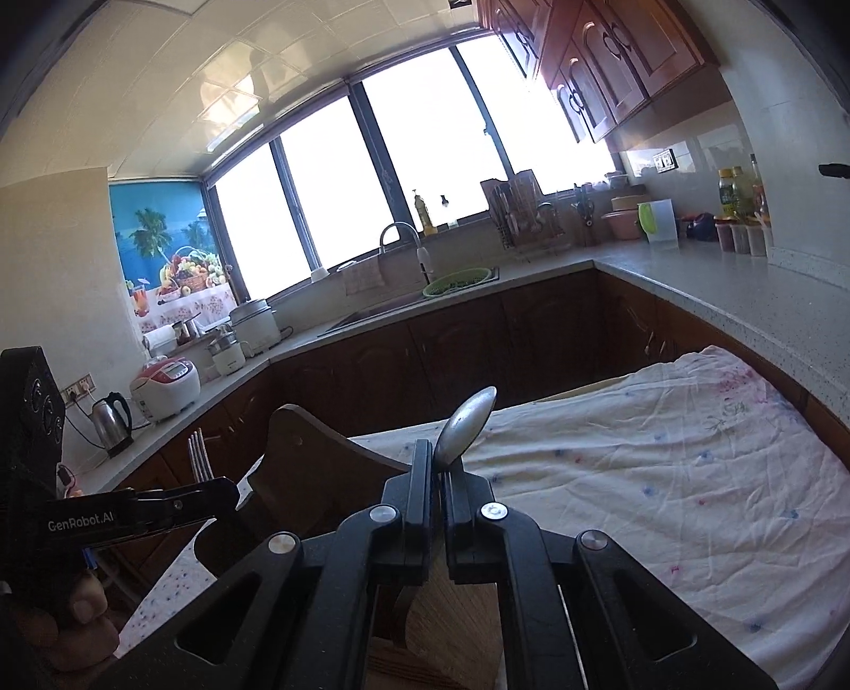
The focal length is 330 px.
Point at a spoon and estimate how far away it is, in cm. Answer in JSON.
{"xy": [465, 425], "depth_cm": 11.0}
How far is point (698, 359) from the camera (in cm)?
32.8
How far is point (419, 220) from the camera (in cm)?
158.3
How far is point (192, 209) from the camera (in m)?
1.677
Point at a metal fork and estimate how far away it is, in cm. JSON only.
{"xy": [202, 470], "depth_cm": 15.1}
